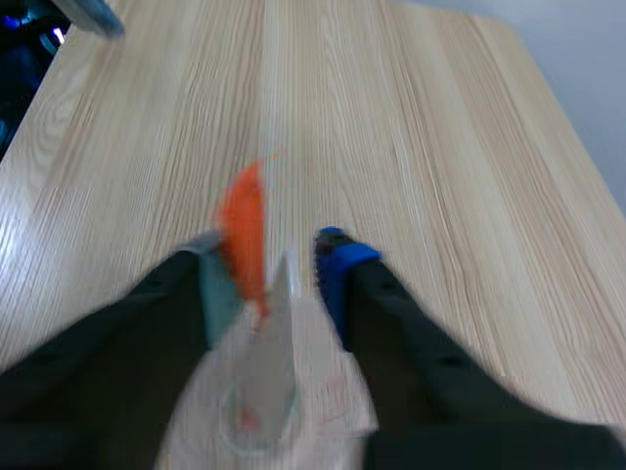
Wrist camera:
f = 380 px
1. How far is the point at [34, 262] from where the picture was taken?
Roughly 10.4 inches from the viewpoint.
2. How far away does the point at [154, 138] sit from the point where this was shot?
The depth is 13.6 inches.
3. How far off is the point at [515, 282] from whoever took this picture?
13.2 inches or so.
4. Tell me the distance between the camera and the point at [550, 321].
About 12.6 inches.
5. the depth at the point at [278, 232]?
Estimated at 12.5 inches.
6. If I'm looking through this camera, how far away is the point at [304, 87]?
Around 16.6 inches.
